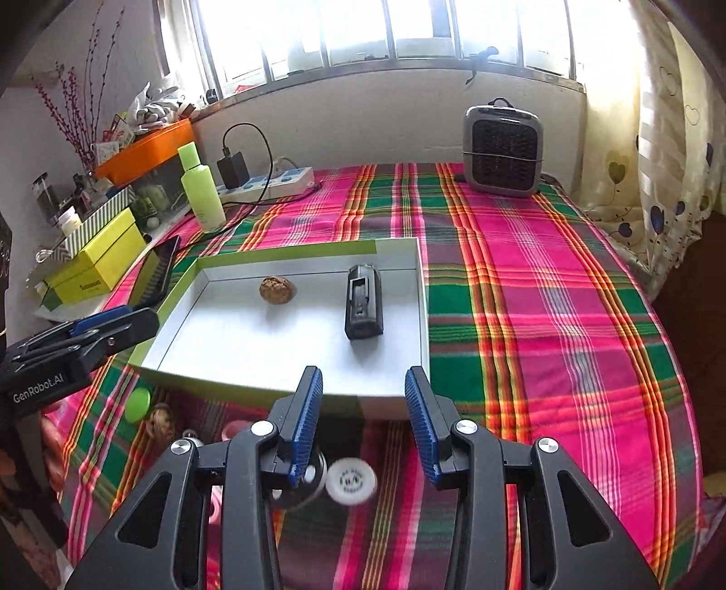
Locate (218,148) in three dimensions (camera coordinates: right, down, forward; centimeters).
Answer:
(-36.3, -40.0, 56.5)

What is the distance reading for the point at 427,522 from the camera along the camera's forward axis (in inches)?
4.49

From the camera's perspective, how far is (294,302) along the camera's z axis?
0.808 ft

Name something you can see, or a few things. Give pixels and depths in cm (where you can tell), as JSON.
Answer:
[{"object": "phone", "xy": [161, 272], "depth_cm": 31.9}, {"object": "shelf clutter", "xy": [73, 204]}, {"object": "white disc", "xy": [353, 486], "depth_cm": 12.1}]

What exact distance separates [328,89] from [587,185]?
614 mm

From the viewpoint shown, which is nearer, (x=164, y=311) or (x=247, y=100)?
(x=164, y=311)

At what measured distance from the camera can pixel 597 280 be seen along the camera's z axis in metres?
0.211

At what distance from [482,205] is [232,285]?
1.074ft

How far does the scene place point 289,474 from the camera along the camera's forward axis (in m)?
0.065

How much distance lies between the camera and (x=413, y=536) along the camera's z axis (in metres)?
0.110

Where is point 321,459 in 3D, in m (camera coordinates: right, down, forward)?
(-0.020, 0.081, 0.129)

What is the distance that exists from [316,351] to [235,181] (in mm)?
420

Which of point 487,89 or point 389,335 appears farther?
point 487,89

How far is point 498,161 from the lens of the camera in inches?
12.34

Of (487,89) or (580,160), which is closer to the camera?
(487,89)

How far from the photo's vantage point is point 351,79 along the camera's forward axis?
43.8cm

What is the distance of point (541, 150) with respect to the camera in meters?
0.280

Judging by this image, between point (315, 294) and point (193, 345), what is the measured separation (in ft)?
0.418
